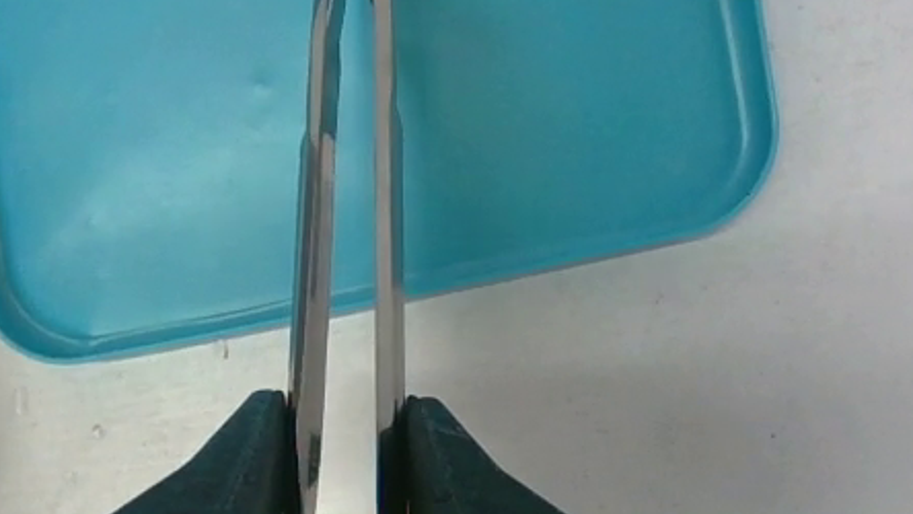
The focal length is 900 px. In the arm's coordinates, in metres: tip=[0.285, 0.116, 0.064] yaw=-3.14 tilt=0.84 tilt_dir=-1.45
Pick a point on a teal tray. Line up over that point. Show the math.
Teal tray: pixel (545, 60)
Where the gripper would land: (378, 374)
Gap right in the picture ≈ 0.038 m
Gap up in the picture ≈ 0.072 m
Picture right, in the arm's axes = (cos(yaw), sin(yaw)) = (cos(-3.14), sin(-3.14)) = (-1.000, -0.002)
Picture up, in the arm's axes = (-sin(yaw), cos(yaw)) = (0.002, -1.000)
Move = gap right · picture right + gap up · picture up = 0.038 · (-1.000, -0.002) + 0.072 · (0.002, -1.000) = (-0.038, -0.072) m
Goal = tip + move = (0.285, 0.116) + (-0.038, -0.072) = (0.247, 0.044) m
Length of the move = √((-0.038)² + (-0.072)²) = 0.081 m
Lined up to begin with (within 0.02 m)? 0.081 ≥ 0.02, so no
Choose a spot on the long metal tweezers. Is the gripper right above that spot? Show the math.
Long metal tweezers: pixel (313, 204)
Where the gripper would land: (378, 374)
Gap right in the picture ≈ -0.015 m
Gap up in the picture ≈ 0.039 m
Picture right, in the arm's axes = (cos(yaw), sin(yaw)) = (cos(-3.14), sin(-3.14)) = (-1.000, -0.002)
Picture up, in the arm's axes = (-sin(yaw), cos(yaw)) = (0.002, -1.000)
Move = gap right · picture right + gap up · picture up = -0.015 · (-1.000, -0.002) + 0.039 · (0.002, -1.000) = (0.015, -0.039) m
Goal = tip + move = (0.285, 0.116) + (0.015, -0.039) = (0.300, 0.077) m
Length of the move = √(0.015² + (-0.039)²) = 0.042 m
Lined up (within 0.02 m)? 0.042 ≥ 0.02, so no
